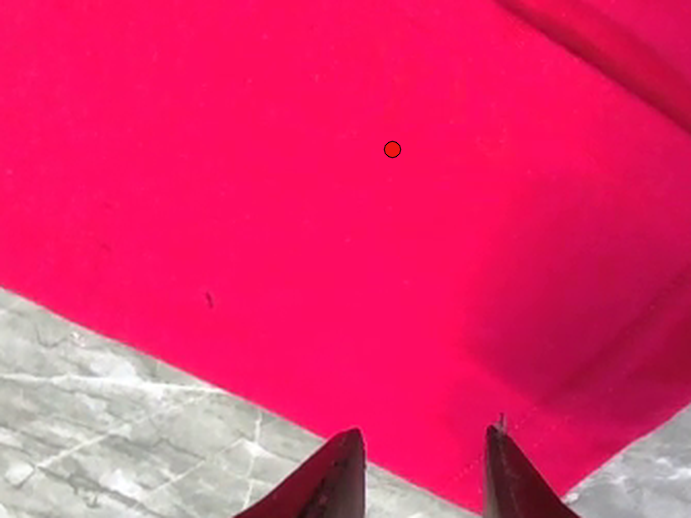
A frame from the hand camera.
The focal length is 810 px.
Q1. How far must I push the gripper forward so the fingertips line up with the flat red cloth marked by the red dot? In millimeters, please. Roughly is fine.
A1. 47 mm.

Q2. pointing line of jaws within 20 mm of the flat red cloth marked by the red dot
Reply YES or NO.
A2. NO.

